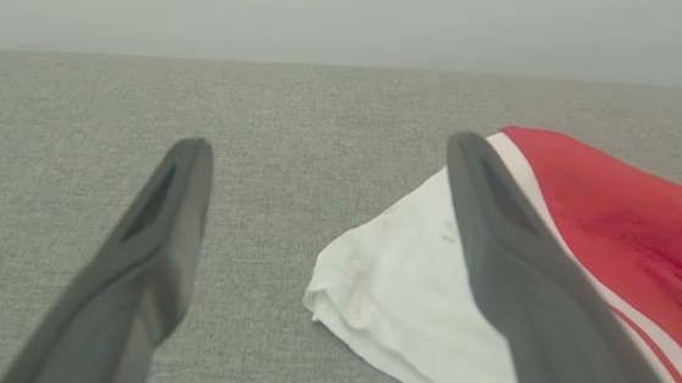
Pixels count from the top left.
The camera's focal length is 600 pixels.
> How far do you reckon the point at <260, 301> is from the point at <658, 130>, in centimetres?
It's about 28.8 centimetres.
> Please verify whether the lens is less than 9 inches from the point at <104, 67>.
No.
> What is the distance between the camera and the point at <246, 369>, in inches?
9.0 inches from the camera.
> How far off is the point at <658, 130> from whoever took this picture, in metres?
I'd say 0.384 metres.
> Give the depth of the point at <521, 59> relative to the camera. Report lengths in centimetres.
It's roughly 62.4 centimetres from the lens.
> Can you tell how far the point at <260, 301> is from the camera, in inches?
It's about 10.0 inches away.
